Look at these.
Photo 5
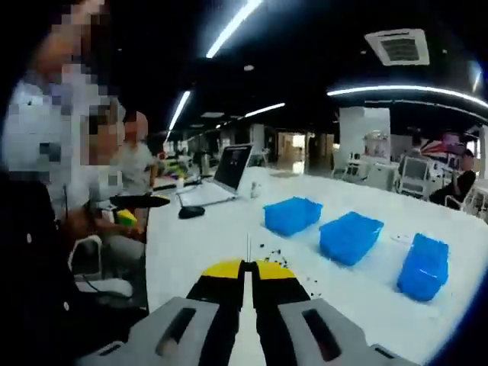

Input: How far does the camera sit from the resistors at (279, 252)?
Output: 0.344 m
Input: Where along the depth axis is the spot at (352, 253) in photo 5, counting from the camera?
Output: 0.252 m
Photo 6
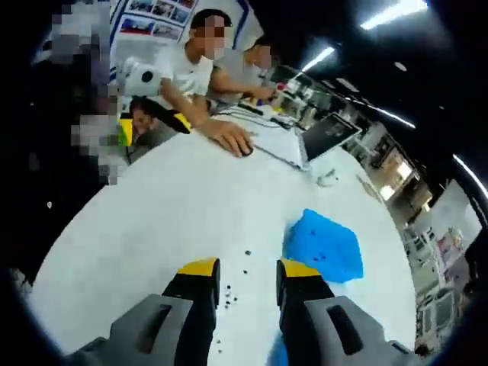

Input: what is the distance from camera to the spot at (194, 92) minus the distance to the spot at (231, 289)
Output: 0.649 m
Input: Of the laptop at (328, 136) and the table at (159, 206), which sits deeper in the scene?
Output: the laptop
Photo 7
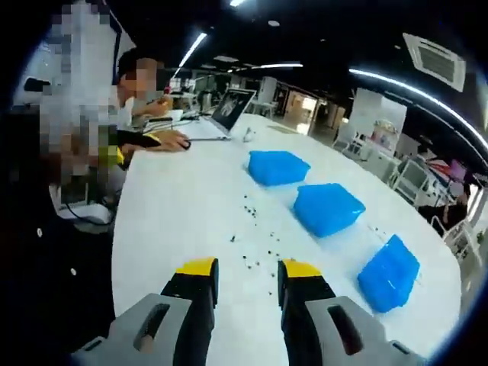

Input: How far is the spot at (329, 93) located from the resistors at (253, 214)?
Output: 5.147 m
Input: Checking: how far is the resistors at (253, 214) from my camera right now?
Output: 0.322 m
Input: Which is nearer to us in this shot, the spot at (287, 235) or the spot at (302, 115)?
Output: the spot at (287, 235)
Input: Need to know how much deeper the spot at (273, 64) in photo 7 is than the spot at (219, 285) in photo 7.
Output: 3.689 m
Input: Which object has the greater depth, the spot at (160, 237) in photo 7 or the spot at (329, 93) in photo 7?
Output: the spot at (329, 93) in photo 7
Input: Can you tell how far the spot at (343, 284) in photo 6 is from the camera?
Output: 0.254 m
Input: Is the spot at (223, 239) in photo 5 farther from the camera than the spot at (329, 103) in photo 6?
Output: nope
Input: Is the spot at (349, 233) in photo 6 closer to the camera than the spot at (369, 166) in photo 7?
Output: yep
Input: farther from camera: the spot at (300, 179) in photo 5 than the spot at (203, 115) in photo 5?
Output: nope
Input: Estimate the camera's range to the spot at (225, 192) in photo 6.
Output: 0.324 m
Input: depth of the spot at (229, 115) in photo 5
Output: 4.819 m
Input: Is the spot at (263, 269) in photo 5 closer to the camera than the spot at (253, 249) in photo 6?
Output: yep
